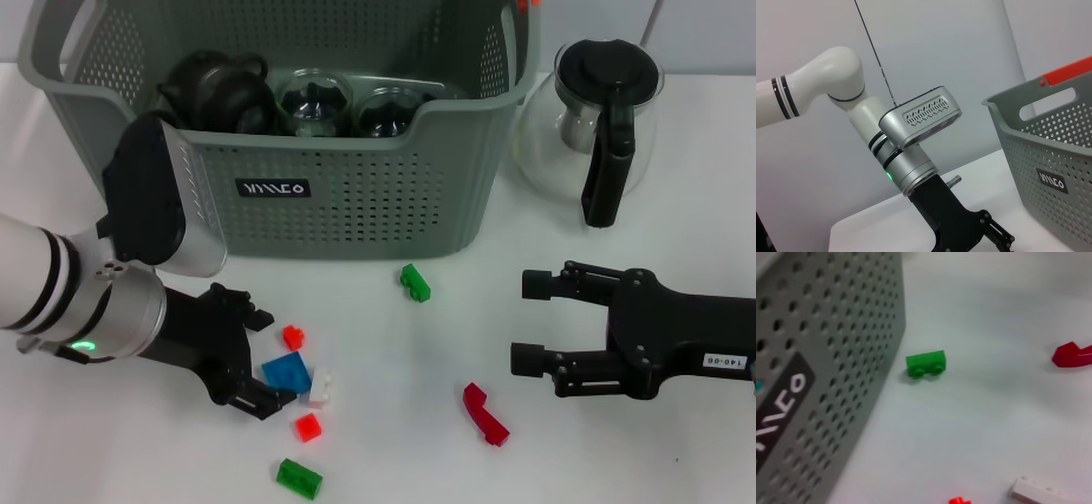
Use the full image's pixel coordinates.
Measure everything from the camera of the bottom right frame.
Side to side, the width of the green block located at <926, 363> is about 0.018 m.
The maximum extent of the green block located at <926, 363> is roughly 0.031 m.
